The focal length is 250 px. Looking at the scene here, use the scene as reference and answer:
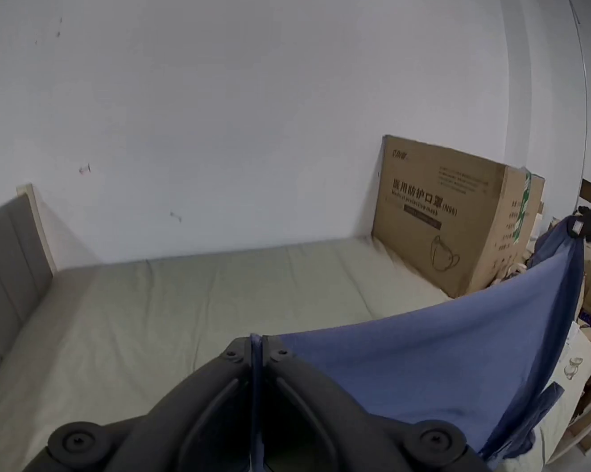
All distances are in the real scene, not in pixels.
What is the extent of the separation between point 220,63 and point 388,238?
102.8 centimetres

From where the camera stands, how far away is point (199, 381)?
70 mm

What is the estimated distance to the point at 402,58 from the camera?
0.970 metres

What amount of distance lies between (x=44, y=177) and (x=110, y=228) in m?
0.350

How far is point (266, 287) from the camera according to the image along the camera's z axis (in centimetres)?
81.0

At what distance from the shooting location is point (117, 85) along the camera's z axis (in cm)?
61.4

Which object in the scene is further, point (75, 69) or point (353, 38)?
point (353, 38)

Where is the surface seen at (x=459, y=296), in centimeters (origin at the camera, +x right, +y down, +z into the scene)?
(60.5, 21.5, 80.0)

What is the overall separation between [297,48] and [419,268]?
0.998 metres

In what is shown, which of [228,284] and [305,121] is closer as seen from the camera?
[228,284]

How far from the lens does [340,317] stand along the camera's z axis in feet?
2.324

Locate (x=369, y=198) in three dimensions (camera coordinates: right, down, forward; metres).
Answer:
(0.367, -0.181, 1.217)

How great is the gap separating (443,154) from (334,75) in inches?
20.52

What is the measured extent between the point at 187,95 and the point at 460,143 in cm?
154.4

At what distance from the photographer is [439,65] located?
106.0 centimetres

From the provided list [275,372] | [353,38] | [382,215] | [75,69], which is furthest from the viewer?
[382,215]

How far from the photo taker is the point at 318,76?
880 millimetres

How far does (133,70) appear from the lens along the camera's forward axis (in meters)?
0.616

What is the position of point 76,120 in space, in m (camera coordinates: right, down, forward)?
(-0.747, -0.417, 0.593)

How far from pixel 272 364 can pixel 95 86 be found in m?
0.999

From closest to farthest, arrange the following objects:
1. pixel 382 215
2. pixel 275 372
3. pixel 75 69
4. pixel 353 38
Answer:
1. pixel 275 372
2. pixel 75 69
3. pixel 353 38
4. pixel 382 215

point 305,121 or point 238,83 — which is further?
point 305,121

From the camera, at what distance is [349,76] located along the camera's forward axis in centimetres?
92.5
